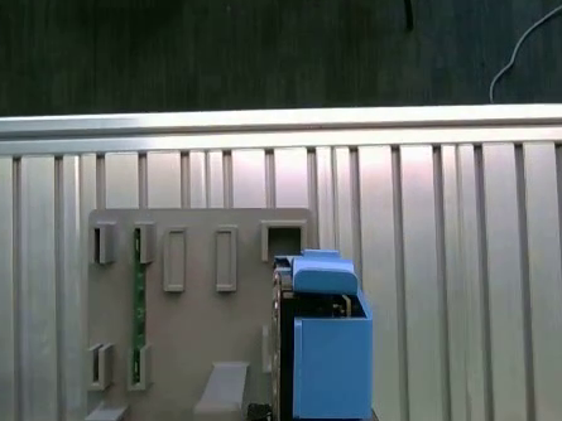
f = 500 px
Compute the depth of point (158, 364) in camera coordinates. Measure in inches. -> 17.8 in
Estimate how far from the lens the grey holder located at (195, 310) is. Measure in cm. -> 45.2 cm
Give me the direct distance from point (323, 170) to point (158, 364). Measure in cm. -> 23.4 cm
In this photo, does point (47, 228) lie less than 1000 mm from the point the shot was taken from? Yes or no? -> yes
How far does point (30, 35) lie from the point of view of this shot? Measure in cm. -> 128.9 cm
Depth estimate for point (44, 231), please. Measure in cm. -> 46.1 cm
